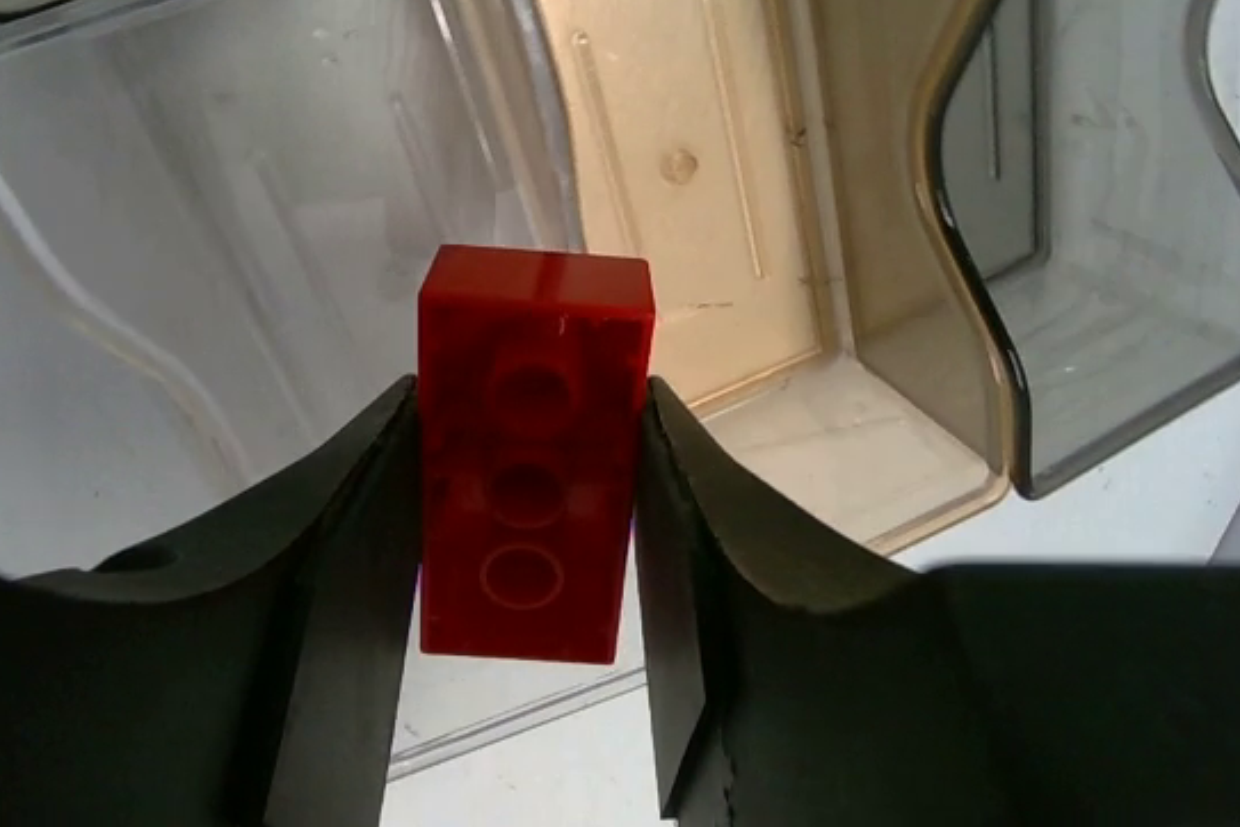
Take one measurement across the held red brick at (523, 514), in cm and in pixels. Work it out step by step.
Real size ~ 6.5 cm
Endpoints: (514, 659), (540, 251)
Apparent size = sqrt((540 - 514)**2 + (659 - 251)**2) = 409 px
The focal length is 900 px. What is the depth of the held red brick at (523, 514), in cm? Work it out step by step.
Depth = focal length * real size / apparent size = 900 * 6.5 / 409 = 14.3 cm
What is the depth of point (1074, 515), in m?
0.332
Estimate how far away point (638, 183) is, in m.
0.218
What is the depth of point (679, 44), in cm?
20.6
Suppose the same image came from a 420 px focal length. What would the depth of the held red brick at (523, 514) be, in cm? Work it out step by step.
Depth = focal length * real size / apparent size = 420 * 6.5 / 409 = 6.7 cm
